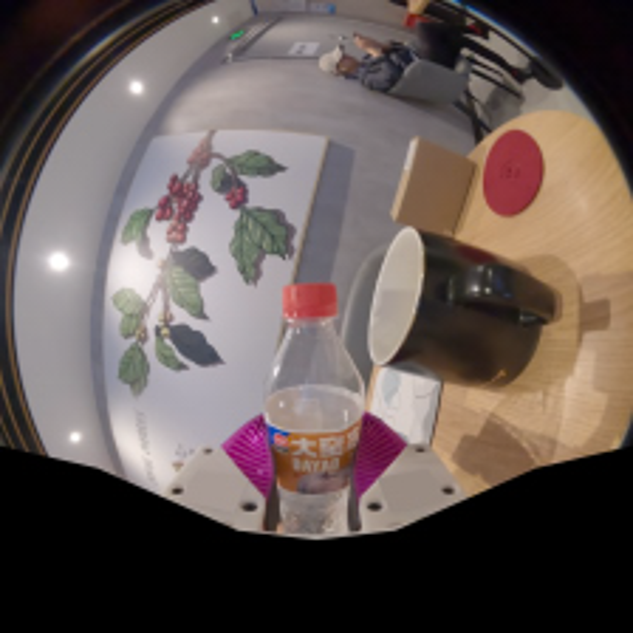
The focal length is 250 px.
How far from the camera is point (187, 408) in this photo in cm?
119.2

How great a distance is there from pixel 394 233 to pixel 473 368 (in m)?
1.17

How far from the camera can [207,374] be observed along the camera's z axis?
1177mm

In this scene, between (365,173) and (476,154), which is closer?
(476,154)

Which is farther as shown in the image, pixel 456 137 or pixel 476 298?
pixel 456 137

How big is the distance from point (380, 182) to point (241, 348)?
1111mm

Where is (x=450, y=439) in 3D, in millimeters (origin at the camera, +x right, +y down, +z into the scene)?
(118, 110, 174)

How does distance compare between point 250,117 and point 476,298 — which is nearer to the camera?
point 476,298

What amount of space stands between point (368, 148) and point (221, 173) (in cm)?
81.0

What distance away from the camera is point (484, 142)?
0.557 feet

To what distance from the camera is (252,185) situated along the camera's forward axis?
3.600 ft

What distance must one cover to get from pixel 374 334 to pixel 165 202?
1.44m

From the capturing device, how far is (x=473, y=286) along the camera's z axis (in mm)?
92

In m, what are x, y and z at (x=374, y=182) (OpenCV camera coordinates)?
(0.301, -0.693, 1.132)

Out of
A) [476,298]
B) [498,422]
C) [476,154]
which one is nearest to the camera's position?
[476,298]

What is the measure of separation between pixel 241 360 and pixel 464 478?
115.4 cm

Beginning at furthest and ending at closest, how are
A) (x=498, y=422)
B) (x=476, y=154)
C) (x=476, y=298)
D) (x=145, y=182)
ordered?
(x=145, y=182) → (x=476, y=154) → (x=498, y=422) → (x=476, y=298)

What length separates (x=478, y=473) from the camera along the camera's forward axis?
0.393ft

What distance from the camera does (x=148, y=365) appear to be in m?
1.17

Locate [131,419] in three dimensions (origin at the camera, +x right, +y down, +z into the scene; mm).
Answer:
(-1264, 713, 1201)

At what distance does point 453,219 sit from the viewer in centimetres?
23.9

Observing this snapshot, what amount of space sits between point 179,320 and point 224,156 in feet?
3.03

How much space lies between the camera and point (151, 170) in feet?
3.52
